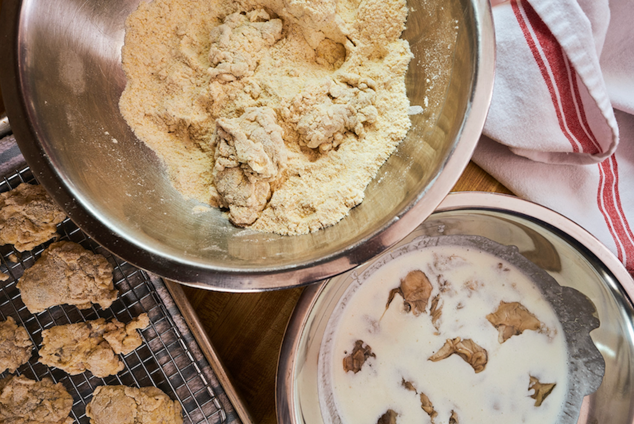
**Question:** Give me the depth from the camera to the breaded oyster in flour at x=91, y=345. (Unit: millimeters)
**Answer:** approx. 402mm

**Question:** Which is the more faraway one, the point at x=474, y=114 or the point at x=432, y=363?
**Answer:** the point at x=432, y=363

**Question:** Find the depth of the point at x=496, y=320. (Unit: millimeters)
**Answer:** approx. 469mm

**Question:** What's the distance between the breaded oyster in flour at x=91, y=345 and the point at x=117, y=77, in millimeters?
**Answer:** approx. 209mm

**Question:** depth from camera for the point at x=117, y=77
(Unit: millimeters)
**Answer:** approx. 385mm

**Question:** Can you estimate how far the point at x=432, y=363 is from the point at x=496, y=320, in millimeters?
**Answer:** approx. 71mm

